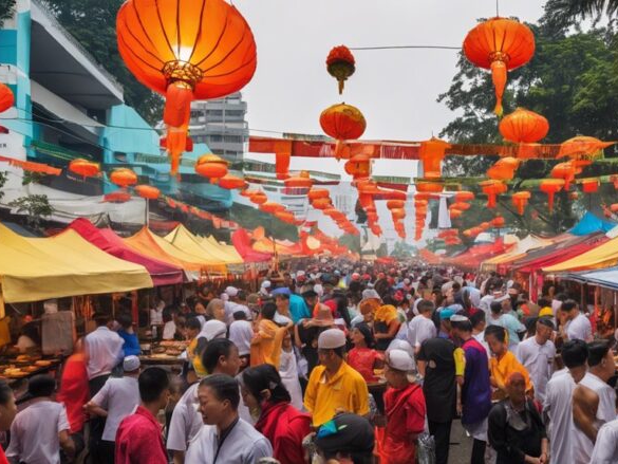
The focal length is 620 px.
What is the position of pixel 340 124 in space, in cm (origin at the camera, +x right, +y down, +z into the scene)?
(45, -152, 868)

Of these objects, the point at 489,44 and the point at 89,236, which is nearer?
the point at 489,44

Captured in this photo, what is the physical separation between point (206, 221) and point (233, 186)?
31.3 m

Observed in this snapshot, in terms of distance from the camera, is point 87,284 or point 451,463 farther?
point 87,284

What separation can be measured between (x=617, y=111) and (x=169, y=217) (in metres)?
30.0

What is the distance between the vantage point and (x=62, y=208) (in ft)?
64.3

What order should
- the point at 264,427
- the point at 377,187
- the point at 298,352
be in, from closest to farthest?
1. the point at 264,427
2. the point at 298,352
3. the point at 377,187

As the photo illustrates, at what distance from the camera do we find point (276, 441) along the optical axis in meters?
3.79

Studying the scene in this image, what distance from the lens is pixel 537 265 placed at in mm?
15478

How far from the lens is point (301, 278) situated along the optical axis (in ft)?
73.1

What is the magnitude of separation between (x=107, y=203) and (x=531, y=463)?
67.3 feet

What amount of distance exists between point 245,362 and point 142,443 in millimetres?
4345

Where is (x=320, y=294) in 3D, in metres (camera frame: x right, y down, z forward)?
(0.28, 1.47, 14.49)

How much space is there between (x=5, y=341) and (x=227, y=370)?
24.7ft

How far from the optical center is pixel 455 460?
7419 millimetres

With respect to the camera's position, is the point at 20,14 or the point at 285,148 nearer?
the point at 285,148

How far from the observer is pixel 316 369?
515cm

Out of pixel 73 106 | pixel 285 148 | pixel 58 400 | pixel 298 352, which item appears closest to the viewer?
pixel 58 400

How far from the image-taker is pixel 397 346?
6225 millimetres

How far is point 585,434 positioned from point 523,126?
5470 mm

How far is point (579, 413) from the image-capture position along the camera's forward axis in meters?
4.53

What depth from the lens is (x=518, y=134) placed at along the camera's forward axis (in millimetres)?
8996

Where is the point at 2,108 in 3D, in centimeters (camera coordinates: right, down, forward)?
(-434, -175, 900)
